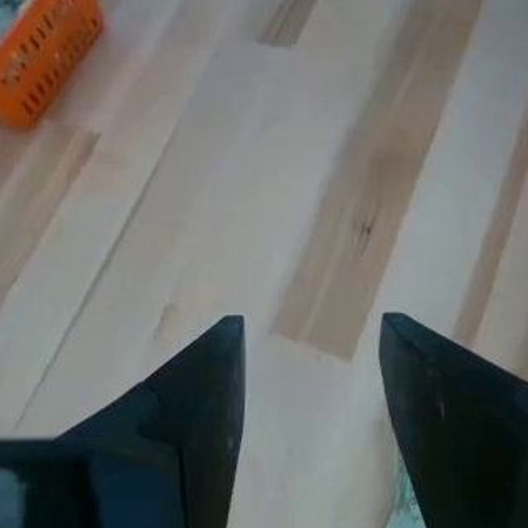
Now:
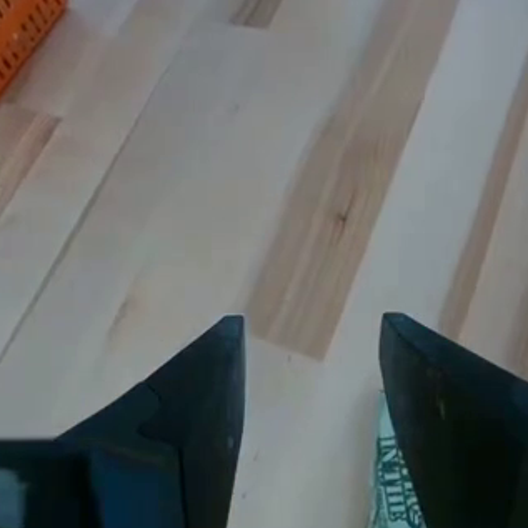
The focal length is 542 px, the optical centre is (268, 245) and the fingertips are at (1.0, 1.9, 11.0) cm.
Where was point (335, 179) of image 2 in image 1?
[360, 191]
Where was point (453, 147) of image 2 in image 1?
[470, 162]
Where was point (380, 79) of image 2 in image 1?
[401, 95]
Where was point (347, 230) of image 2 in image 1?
[371, 240]
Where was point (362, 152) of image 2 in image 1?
[384, 165]
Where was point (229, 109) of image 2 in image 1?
[258, 125]
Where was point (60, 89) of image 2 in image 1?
[99, 106]
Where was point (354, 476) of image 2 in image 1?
[379, 473]
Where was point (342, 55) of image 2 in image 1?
[365, 72]
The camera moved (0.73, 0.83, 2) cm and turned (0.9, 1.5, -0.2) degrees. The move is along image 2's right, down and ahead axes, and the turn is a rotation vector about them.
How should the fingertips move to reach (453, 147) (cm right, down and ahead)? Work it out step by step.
Match in image 1: (470, 162)
Lens distortion: small
Corrected for the turn = (470, 162) rotated by (-0.9, -1.5, 0.2) degrees = (454, 172)
Parallax in y = 172 - 147 = 25 px
Pixels from centre = 172 - 245 = -73 px
Depth = (focal length × move down - pixels from centre × move ahead) / parallax = (542 × 0.83 - (-73) × 2) / 25 = (449.86 - (-146)) / 25 = 595.86 / 25 = 23.8 cm
Right of the camera = (x - centre x) × depth / focal length = (453 - 268) × 23.8 / 542 = 8.1 cm
Down from the camera = (y - centre y) × depth / focal length = (147 - 245) × 23.8 / 542 = -4.3 cm
From the fingertips = (right, down, depth) - fingertips = (8.1, -4.3, 23.8) - (1.0, 1.9, 11.0) = (7.1, -6.2, 12.8) cm
Would closing now pinch that exact spot? no
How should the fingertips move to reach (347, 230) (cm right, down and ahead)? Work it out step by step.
Match in image 1: (371, 240)
Lens distortion: small
Corrected for the turn = (371, 240) rotated by (-0.9, -1.5, 0.2) degrees = (356, 249)
Parallax in y = 249 - 230 = 19 px
Pixels from centre = 249 - 245 = 4 px
Depth = (focal length × move down - pixels from centre × move ahead) / parallax = (542 × 0.83 - 4 × 2) / 19 = (449.86 - 8) / 19 = 441.86 / 19 = 23.3 cm
Right of the camera = (x - centre x) × depth / focal length = (347 - 268) × 23.3 / 542 = 3.4 cm
Down from the camera = (y - centre y) × depth / focal length = (230 - 245) × 23.3 / 542 = -0.6 cm
From the fingertips = (right, down, depth) - fingertips = (3.4, -0.6, 23.3) - (1.0, 1.9, 11.0) = (2.4, -2.5, 12.3) cm
Would closing now pinch that exact spot? no
